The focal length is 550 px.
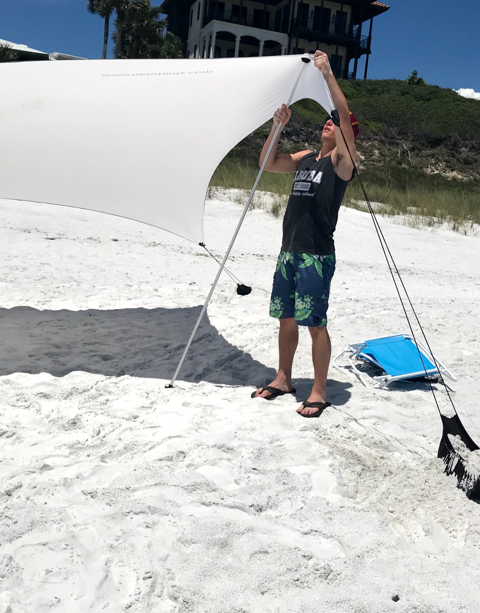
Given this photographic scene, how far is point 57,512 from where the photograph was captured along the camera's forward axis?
2.31 metres

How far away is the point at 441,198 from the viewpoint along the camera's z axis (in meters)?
12.3

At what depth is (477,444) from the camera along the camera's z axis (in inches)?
122

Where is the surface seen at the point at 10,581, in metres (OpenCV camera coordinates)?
(-0.81, 0.97, 1.95)

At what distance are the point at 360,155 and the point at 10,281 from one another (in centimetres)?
1954

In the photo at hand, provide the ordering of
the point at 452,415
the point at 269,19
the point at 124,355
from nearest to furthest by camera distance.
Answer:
1. the point at 452,415
2. the point at 124,355
3. the point at 269,19

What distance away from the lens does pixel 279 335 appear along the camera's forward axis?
139 inches

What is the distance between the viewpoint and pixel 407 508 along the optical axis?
8.23 ft

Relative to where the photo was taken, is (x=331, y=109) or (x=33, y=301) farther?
(x=33, y=301)

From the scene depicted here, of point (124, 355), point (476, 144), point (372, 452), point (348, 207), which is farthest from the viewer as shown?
point (476, 144)

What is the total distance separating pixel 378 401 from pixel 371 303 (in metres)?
2.45

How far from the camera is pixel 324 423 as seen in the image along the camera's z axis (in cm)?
325

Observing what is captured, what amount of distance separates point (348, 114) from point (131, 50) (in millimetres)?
34527

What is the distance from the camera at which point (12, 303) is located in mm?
5027

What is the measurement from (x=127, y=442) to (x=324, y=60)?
95.3 inches

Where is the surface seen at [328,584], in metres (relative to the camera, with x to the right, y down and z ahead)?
(0.33, 1.03, 2.04)

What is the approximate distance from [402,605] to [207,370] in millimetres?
2271

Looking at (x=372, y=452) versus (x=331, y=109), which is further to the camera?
(x=331, y=109)

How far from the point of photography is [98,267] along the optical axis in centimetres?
636

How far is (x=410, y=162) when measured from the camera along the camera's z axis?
22.1 metres

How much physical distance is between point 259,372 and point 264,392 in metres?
0.49

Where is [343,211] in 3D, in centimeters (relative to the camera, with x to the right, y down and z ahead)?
(202, -186, 1077)

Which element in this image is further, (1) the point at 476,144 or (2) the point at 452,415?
(1) the point at 476,144
